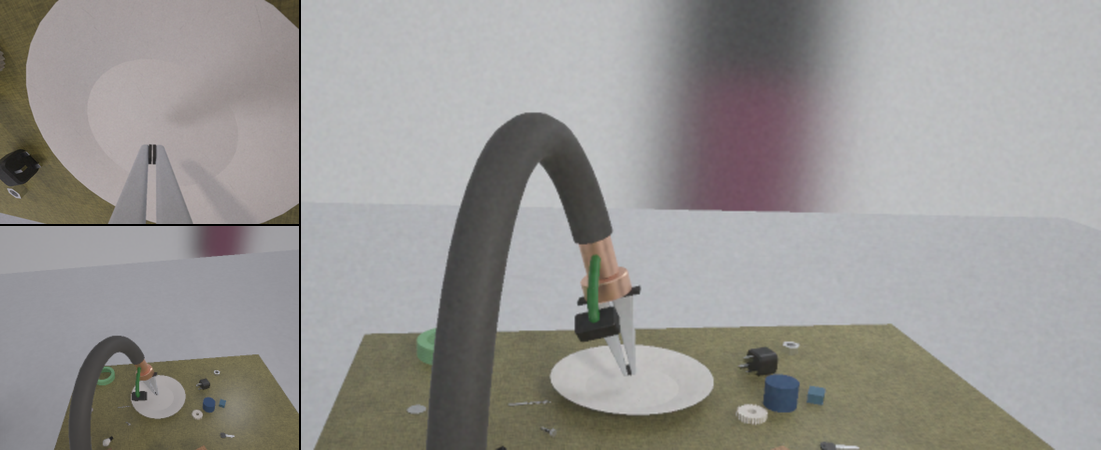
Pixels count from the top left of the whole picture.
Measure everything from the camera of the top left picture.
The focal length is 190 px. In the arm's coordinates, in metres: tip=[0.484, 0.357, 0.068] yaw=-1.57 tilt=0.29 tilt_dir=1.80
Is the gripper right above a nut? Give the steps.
Nut: pixel (18, 190)
Going straight down, the gripper lands at: (158, 132)
Gap right in the image ~ -0.238 m
Gap up in the image ~ -0.182 m
Image right, in the arm's axes = (cos(yaw), sin(yaw)) = (cos(-1.57), sin(-1.57)) = (0.001, -1.000)
Image up, in the arm's axes = (-sin(yaw), cos(yaw)) = (1.000, 0.001)
Move = gap right * image right + gap up * image up = -0.238 * (0.001, -1.000) + (-0.182) * (1.000, 0.001) = (-0.182, 0.238) m
Goal = tip + move = (0.484, 0.357) + (-0.182, 0.238) = (0.302, 0.595) m
Distance to move = sqrt((-0.182)**2 + 0.238**2) = 0.300 m
Lined up (within 0.02 m)? 0.300 >= 0.02, so no
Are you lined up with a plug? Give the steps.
Plug: pixel (15, 167)
Going straight down, the gripper lands at: (158, 132)
Gap right in the image ~ -0.182 m
Gap up in the image ~ -0.089 m
Image right, in the arm's axes = (cos(yaw), sin(yaw)) = (cos(-1.57), sin(-1.57)) = (0.001, -1.000)
Image up, in the arm's axes = (-sin(yaw), cos(yaw)) = (1.000, 0.001)
Move = gap right * image right + gap up * image up = -0.182 * (0.001, -1.000) + (-0.089) * (1.000, 0.001) = (-0.089, 0.182) m
Goal = tip + move = (0.484, 0.357) + (-0.089, 0.182) = (0.395, 0.539) m
Distance to move = sqrt((-0.089)**2 + 0.182**2) = 0.203 m
Lined up (within 0.02 m)? 0.203 >= 0.02, so no
